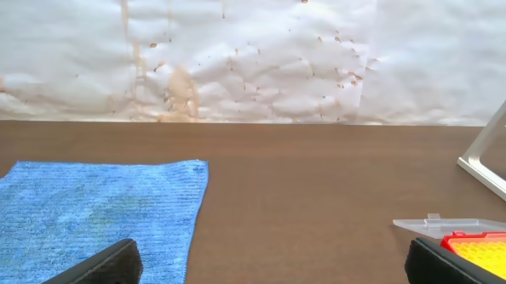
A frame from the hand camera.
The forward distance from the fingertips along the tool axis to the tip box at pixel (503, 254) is 12.8 cm.
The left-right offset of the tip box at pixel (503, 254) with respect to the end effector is 21.1 cm right.
